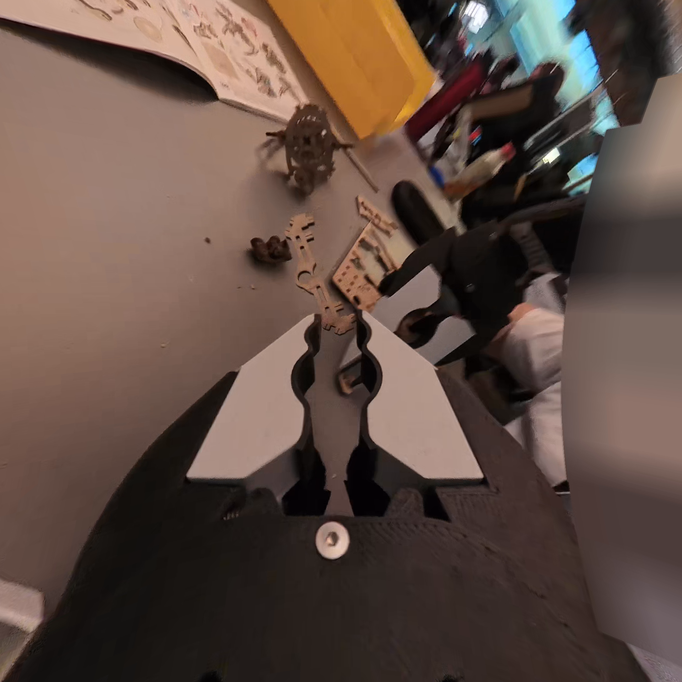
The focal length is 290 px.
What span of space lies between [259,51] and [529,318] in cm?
44.0

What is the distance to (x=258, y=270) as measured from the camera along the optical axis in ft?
0.670

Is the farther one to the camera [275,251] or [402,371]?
[275,251]

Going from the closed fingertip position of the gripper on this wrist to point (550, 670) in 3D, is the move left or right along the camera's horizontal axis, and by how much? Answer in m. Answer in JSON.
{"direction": "right", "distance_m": 0.028}

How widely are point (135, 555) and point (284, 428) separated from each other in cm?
3.6

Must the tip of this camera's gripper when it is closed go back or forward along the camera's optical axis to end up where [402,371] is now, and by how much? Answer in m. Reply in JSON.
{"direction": "back", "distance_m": 0.058}

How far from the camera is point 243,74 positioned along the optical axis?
27.3 centimetres

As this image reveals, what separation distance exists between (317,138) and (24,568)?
302 mm

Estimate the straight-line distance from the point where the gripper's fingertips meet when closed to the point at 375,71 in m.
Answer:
0.404

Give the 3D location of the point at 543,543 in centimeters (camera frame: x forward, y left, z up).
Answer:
(5.3, -3.7, -3.7)

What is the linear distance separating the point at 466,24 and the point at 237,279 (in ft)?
20.051

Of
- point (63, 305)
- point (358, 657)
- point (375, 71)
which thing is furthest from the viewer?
point (375, 71)

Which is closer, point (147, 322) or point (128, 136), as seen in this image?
point (147, 322)

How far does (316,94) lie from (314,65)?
0.056 meters

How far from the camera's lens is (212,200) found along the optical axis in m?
0.197

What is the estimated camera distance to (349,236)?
0.310 metres

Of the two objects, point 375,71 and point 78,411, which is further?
point 375,71

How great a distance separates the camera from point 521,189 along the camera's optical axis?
4.090 ft

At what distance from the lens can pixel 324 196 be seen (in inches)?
11.97

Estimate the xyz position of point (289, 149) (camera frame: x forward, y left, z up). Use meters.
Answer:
(0.256, 0.046, 0.172)

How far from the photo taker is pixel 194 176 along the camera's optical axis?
0.634ft

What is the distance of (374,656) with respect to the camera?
38 millimetres

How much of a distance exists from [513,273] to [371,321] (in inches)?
6.36

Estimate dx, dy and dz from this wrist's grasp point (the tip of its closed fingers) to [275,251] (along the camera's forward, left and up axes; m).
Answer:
(0.051, 0.046, 0.049)

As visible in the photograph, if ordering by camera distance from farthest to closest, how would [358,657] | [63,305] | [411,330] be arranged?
[411,330], [63,305], [358,657]

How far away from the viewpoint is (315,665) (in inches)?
1.50

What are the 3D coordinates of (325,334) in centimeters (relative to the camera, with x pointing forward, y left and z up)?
(23.1, 1.2, 0.5)
